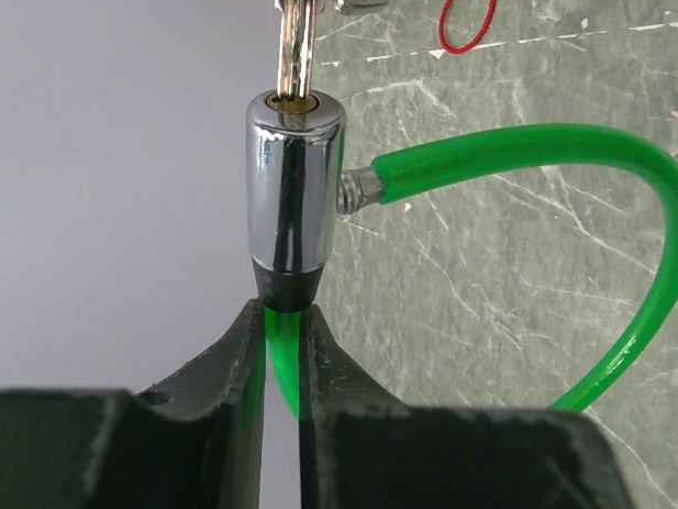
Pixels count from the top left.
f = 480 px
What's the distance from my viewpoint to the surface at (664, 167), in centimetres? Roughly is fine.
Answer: 16 centimetres or so.
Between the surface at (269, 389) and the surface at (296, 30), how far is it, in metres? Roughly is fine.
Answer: Around 0.79 metres.
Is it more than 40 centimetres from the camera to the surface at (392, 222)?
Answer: yes
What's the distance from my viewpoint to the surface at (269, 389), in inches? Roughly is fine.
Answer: It's 33 inches away.
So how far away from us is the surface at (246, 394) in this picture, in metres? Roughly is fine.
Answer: I'd say 0.09 metres.
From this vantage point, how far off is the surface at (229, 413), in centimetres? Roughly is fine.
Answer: Maybe 7 centimetres.
